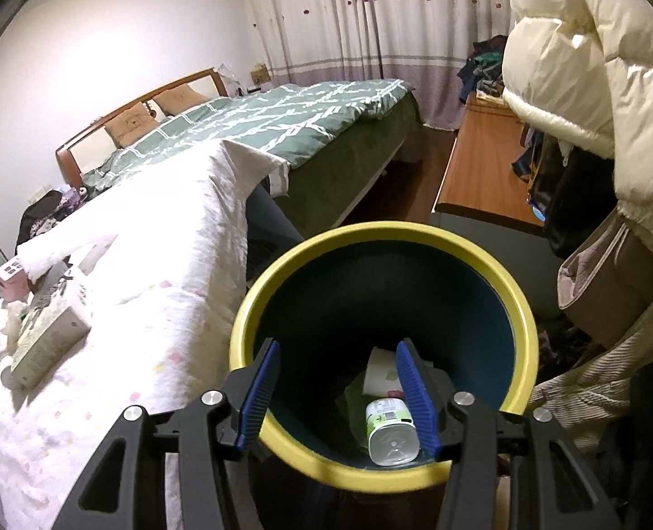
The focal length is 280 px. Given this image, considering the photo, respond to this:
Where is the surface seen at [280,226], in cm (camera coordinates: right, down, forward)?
(-8.4, -7.1, 49.6)

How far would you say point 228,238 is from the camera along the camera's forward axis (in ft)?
0.943

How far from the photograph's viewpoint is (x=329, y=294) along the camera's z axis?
0.284 metres

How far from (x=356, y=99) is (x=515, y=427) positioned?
1495 mm

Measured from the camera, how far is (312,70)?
2528mm

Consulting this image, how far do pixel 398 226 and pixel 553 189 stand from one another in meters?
0.389

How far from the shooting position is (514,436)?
5.5 centimetres

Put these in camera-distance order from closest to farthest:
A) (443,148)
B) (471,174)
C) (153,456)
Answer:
(153,456)
(471,174)
(443,148)

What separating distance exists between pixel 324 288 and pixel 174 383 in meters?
0.177

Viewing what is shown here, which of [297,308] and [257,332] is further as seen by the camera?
[297,308]

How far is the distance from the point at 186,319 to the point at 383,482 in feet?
0.520

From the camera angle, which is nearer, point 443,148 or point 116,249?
point 116,249

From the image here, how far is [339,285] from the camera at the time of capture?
11.21 inches

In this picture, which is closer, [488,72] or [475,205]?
[475,205]

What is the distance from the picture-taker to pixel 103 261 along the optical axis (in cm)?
23.7

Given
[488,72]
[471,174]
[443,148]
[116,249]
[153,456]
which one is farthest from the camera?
[443,148]

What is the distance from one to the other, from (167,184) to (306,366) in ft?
0.992

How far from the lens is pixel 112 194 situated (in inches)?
14.11

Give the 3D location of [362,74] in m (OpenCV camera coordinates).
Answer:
(0.346, -1.970, 2.349)

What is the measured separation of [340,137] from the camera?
3.196ft

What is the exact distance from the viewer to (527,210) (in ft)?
1.438

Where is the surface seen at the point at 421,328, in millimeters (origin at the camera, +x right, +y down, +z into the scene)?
(108, 73, 298)

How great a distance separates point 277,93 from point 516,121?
1.686 metres
